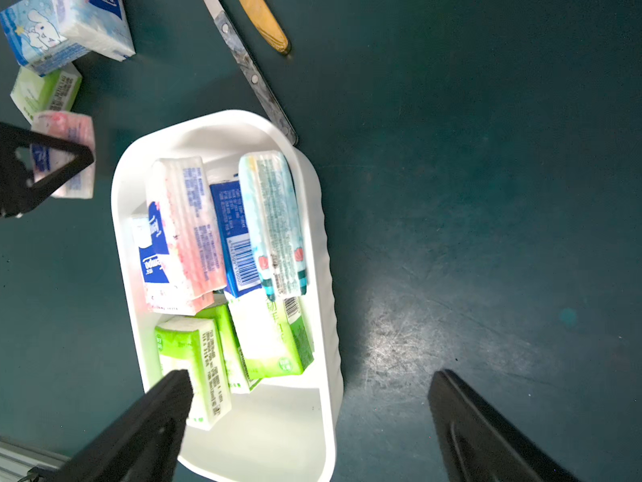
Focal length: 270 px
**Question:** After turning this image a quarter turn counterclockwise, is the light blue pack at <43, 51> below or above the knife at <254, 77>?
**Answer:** below

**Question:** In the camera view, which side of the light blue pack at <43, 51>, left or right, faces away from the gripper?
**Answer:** left

